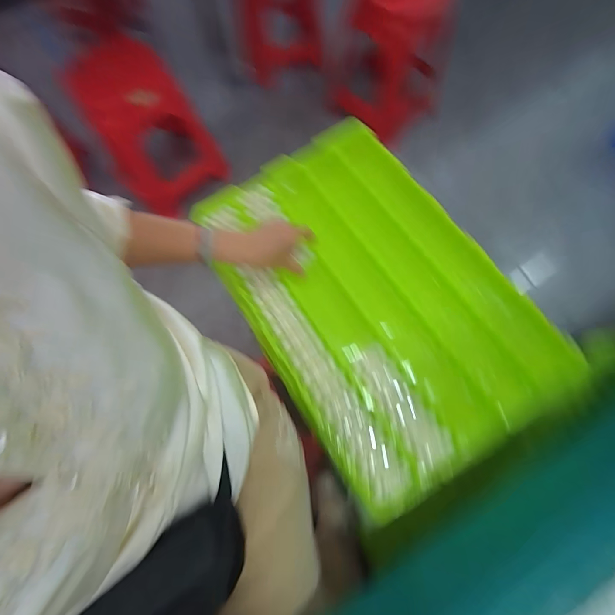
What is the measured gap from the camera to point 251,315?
545 mm

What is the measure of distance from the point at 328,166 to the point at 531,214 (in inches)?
53.05

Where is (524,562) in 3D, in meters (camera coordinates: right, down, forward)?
(0.181, 0.212, 0.263)

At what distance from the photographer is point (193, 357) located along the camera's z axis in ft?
1.055

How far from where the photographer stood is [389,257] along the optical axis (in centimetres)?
55.9

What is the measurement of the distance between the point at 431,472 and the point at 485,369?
0.180 meters

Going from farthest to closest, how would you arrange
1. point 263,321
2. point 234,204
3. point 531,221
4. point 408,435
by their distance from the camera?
point 531,221 > point 234,204 > point 263,321 > point 408,435

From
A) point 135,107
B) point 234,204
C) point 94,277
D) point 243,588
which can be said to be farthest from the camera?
point 135,107

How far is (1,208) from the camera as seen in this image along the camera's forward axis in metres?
0.159

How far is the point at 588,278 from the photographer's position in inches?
58.89

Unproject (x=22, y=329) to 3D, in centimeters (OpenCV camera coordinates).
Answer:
(-14.6, 1.1, 16.1)

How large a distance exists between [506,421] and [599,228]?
56.98 inches

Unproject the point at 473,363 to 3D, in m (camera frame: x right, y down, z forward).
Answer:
(0.264, 0.089, 0.502)

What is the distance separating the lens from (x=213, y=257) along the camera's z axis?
41.8 cm

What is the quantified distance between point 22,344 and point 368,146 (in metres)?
0.596

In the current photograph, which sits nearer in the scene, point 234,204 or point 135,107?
point 234,204

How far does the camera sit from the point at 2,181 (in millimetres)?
160

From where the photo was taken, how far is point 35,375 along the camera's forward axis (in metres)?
0.165

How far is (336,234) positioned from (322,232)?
2.7 cm

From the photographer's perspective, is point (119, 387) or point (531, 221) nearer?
point (119, 387)

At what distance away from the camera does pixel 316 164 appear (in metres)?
0.623

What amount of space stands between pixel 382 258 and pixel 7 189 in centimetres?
49.3

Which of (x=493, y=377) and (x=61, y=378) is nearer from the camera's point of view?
(x=61, y=378)
